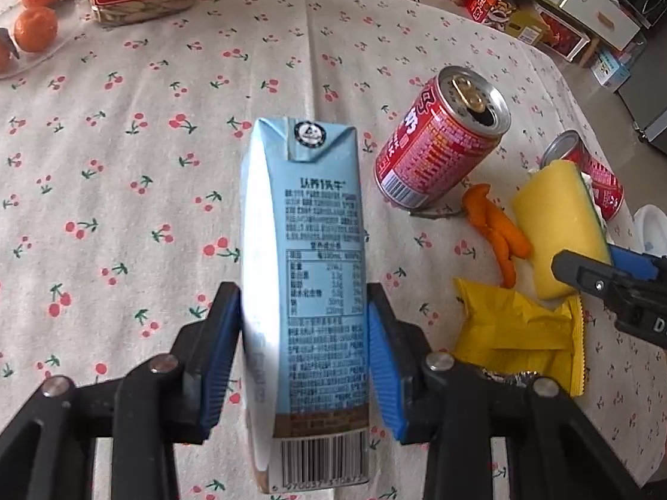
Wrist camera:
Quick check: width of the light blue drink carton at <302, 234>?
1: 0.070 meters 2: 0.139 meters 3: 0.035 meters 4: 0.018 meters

3

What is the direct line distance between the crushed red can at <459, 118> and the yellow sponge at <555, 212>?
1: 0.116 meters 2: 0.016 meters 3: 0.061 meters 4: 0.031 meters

1

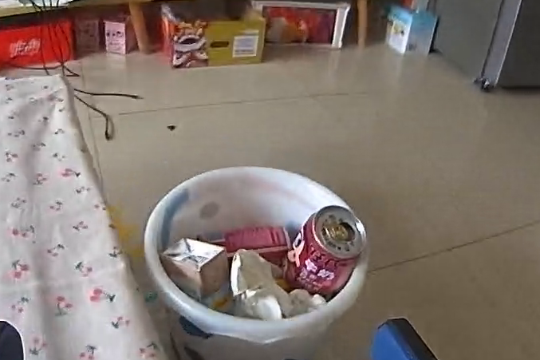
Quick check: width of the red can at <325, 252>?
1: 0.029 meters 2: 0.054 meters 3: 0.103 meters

2

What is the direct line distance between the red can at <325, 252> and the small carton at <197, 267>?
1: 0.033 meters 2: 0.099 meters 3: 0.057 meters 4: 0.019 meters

2

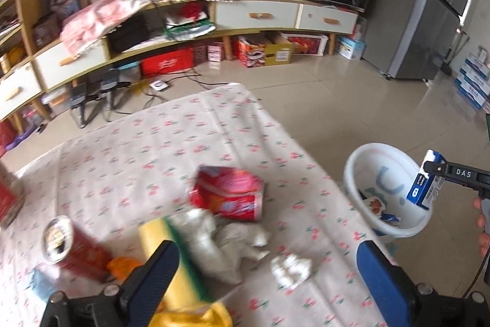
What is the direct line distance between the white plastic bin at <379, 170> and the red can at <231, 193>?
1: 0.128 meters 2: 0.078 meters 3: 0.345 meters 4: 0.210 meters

3

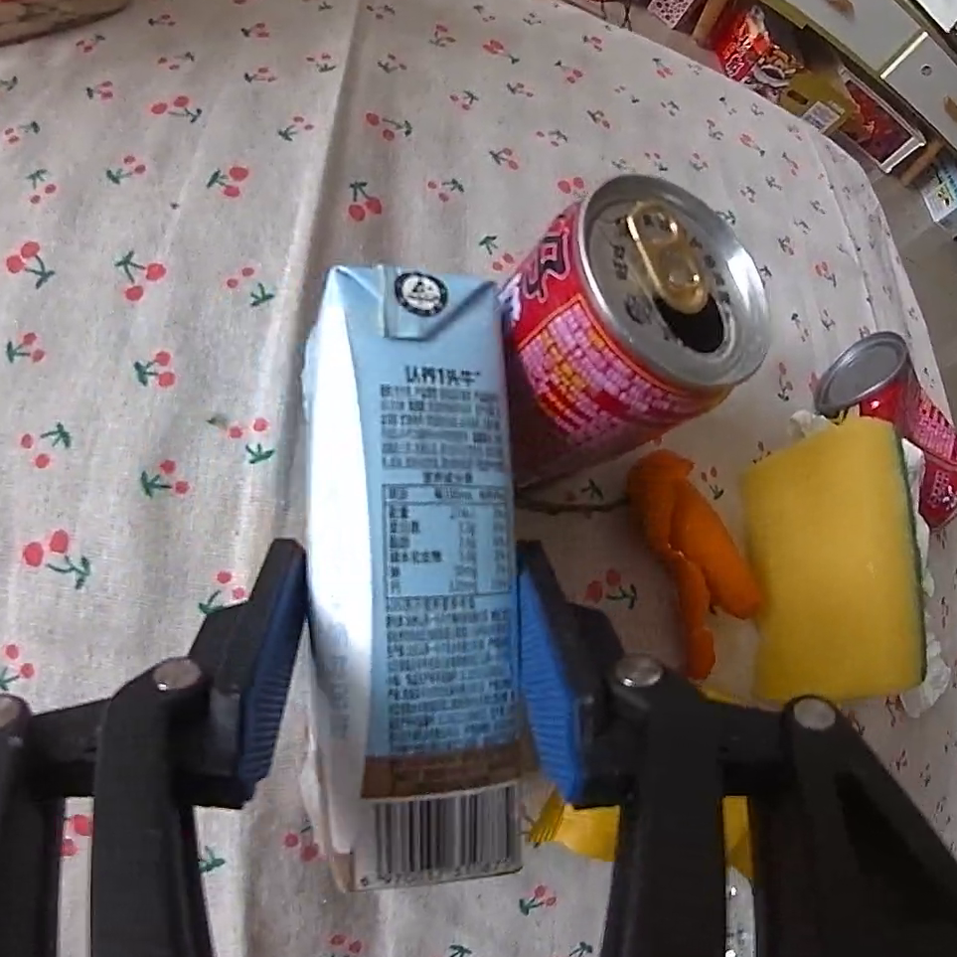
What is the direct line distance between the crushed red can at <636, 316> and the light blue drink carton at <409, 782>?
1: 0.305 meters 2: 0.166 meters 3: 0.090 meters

3

